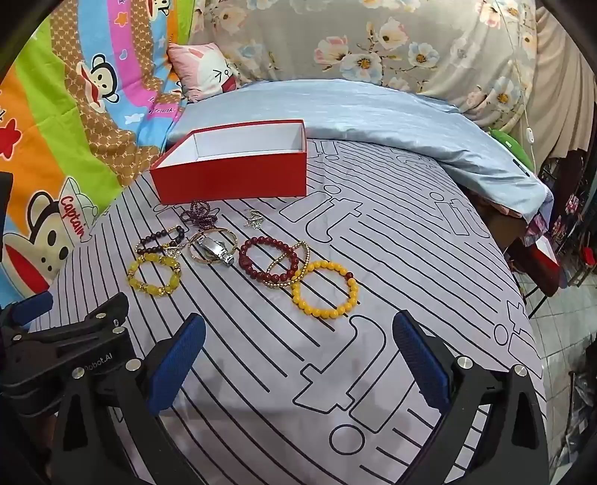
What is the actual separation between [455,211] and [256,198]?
0.998 ft

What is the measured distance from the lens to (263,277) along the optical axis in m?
0.218

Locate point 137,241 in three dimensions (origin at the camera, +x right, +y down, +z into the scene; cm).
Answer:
(-22.0, -1.3, 26.0)

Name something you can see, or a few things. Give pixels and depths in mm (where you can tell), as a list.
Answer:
- orange bead bracelet (325, 289)
- dark red bracelet (269, 261)
- yellow chunky bracelet (154, 276)
- silver watch (215, 248): 230 mm
- tiled floor (552, 336)
- light blue quilt (373, 116): 558 mm

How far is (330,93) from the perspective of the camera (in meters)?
0.804

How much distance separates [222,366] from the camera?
0.162 m

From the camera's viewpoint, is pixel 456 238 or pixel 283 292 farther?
pixel 456 238

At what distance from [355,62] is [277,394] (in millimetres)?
1321

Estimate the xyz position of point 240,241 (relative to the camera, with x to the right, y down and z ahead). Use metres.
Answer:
(-0.068, -0.011, 0.259)

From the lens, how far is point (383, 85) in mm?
947

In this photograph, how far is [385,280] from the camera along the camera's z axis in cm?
21.9

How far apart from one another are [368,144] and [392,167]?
0.387 ft

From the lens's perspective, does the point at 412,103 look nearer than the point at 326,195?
No

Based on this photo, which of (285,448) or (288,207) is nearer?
(285,448)

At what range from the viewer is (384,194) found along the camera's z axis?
0.322 metres

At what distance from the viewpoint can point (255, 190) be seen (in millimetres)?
306

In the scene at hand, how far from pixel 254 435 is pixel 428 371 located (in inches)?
5.09

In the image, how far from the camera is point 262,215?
0.290 metres
